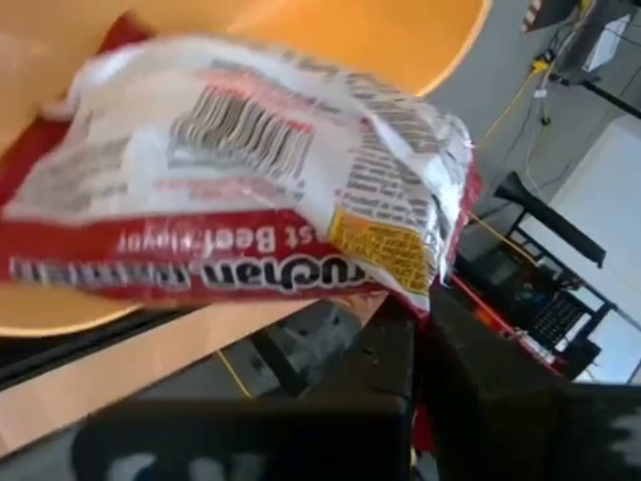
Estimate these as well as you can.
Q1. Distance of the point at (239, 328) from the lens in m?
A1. 0.38 metres

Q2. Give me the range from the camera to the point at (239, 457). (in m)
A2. 0.04 metres

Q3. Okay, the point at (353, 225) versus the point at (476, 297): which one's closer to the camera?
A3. the point at (353, 225)

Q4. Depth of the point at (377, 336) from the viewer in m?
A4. 0.08 metres

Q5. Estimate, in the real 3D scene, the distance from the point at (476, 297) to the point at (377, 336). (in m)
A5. 2.14 metres

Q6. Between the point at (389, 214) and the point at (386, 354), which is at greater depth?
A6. the point at (389, 214)

